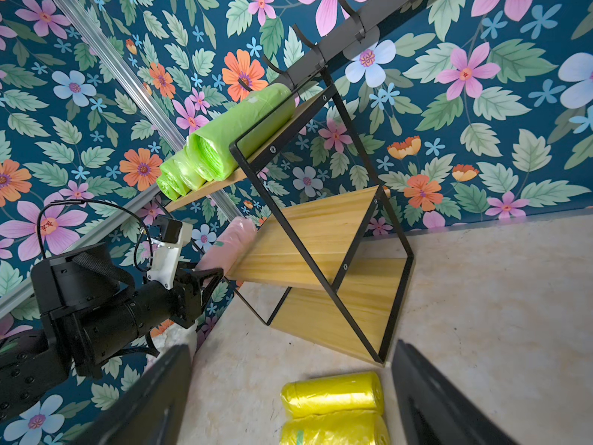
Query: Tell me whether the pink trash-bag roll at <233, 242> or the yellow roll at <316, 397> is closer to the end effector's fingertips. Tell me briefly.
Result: The nearer one: the yellow roll.
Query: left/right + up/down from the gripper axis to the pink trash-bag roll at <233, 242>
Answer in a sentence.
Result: Move the gripper 9.8 cm left and 16.8 cm down.
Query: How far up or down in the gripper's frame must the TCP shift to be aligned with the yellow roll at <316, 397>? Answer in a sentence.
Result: The up/down offset of the yellow roll at <316, 397> from the tool axis, in the gripper's own frame, is 28.7 cm down.
